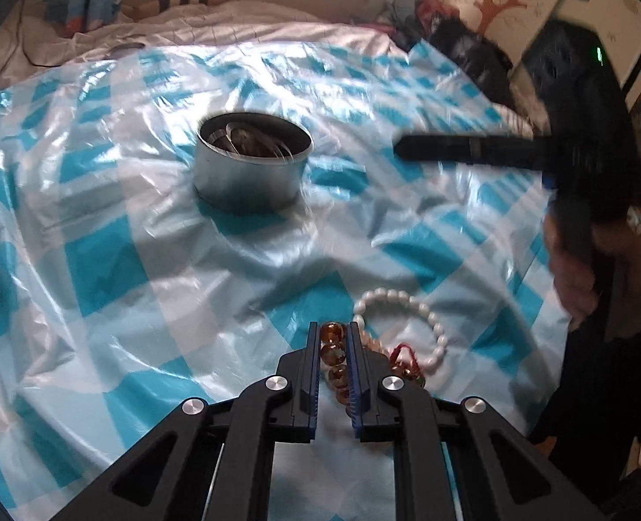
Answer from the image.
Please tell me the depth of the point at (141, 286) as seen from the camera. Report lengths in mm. 138mm
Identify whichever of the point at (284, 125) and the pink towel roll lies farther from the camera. Can't see any pink towel roll
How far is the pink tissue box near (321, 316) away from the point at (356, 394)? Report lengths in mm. No pink tissue box in view
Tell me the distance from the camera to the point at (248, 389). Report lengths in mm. 73mm
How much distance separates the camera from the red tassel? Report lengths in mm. 166mm
